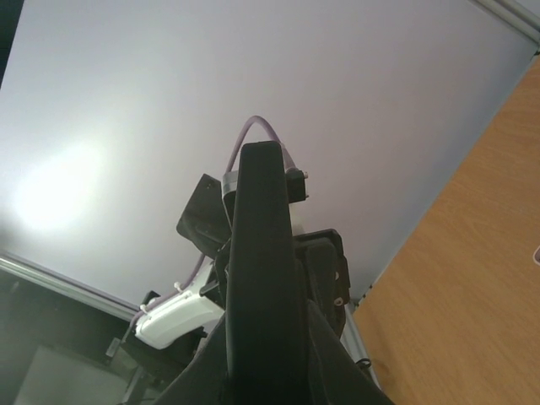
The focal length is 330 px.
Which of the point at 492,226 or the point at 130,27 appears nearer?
the point at 492,226

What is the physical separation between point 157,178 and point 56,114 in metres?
0.242

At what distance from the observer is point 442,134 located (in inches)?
29.12

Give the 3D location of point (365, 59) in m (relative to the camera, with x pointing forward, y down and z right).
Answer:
(0.686, -0.292, 0.204)

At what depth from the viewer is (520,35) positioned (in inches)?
26.62

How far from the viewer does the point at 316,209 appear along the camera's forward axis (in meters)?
0.799

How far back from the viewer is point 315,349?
0.062m

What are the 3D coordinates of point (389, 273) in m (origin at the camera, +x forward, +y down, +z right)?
(0.748, 0.167, 0.275)

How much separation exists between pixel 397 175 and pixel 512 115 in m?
0.242

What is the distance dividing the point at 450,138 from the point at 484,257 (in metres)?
0.320

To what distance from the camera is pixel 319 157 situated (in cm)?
75.4

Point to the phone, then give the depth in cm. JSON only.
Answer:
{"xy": [537, 255], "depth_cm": 45.2}

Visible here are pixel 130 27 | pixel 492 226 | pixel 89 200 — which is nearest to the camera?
pixel 492 226

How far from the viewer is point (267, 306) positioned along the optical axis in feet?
0.218

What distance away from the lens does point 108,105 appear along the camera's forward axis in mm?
692

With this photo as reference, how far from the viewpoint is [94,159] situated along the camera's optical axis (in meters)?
0.732

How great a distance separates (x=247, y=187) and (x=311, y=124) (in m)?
0.663
